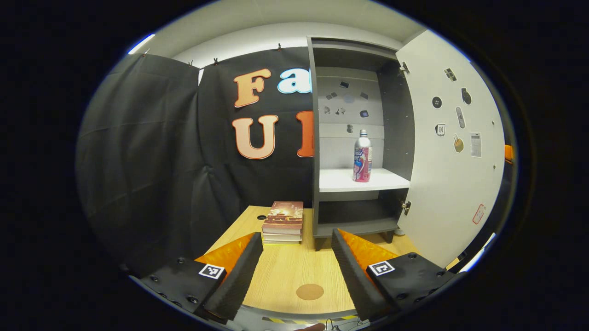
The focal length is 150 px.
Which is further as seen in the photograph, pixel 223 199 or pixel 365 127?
pixel 223 199

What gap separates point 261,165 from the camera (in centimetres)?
92.7

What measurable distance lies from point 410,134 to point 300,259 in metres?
0.697

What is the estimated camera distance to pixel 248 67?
0.792 metres

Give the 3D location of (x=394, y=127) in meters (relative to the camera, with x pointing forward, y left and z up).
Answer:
(0.517, -0.450, 0.201)

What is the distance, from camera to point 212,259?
0.252 feet

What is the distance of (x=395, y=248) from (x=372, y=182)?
1.262 feet

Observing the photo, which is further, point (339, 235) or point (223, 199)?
point (223, 199)

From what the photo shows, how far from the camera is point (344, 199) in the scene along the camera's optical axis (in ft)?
2.300

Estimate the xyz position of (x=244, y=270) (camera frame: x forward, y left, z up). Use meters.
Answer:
(0.079, 0.037, -0.089)

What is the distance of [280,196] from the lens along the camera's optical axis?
0.962 m

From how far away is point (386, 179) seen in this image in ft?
1.562

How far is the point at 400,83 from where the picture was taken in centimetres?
38.0

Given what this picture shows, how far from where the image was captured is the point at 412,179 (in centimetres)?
38.5

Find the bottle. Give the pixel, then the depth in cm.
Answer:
[362, 150], 42.5 cm

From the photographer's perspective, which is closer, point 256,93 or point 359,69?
point 359,69

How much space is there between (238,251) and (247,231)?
0.677m

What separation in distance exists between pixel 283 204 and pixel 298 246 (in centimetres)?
27.8
